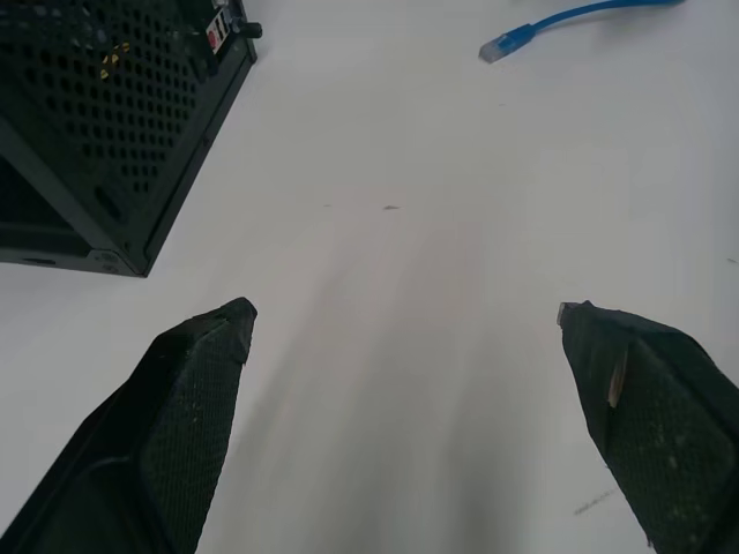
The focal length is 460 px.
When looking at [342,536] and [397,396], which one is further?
[397,396]

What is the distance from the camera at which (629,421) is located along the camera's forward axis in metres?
0.075

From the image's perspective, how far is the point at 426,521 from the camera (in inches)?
6.05

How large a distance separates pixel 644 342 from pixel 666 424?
0.51 inches

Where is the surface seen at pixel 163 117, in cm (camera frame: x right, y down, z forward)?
(-10.0, -7.9, 21.9)

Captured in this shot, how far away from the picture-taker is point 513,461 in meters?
0.160

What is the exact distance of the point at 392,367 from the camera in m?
0.185

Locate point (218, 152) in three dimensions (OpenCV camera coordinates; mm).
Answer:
(-88, -74, 265)

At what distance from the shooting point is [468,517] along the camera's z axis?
0.153 meters

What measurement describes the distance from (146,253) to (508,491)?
0.608 ft

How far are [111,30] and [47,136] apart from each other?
0.057 m

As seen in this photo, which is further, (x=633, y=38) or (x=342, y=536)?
(x=633, y=38)

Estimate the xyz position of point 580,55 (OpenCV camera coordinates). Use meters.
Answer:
(0.133, -0.141, 0.284)

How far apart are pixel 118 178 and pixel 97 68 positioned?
4.3cm

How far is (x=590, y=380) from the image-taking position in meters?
0.088

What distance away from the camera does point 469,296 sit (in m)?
0.199

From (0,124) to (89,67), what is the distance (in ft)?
0.146

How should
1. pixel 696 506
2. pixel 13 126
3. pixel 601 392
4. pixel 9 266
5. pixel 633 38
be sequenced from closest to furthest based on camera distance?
pixel 696 506, pixel 601 392, pixel 13 126, pixel 9 266, pixel 633 38

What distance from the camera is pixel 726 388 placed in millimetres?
63

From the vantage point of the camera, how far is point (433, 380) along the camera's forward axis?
0.590ft

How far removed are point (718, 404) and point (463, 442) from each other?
0.114m

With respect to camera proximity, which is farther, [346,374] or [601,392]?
[346,374]

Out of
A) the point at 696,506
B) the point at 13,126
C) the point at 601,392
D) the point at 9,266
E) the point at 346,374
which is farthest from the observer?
the point at 9,266
